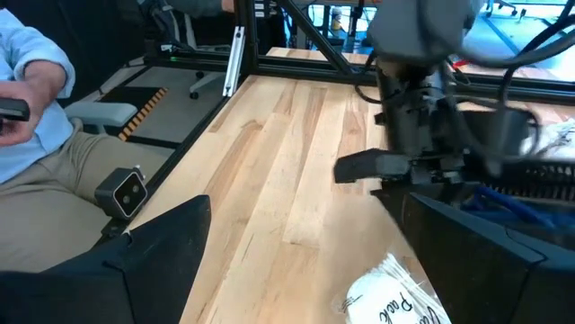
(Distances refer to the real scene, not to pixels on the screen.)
Now find how far point (473, 252) is from point (148, 101). No need to be exact. Answer: 2580 millimetres.
Now find how far point (504, 114) is from point (490, 261). No need to be exact. Answer: 194 millimetres.
Now find how far point (199, 109) is from point (93, 63). No need to be exact. Answer: 1149 millimetres.
Along the viewing direction, how far away is point (473, 252)? No need to be exact. Answer: 74 millimetres.
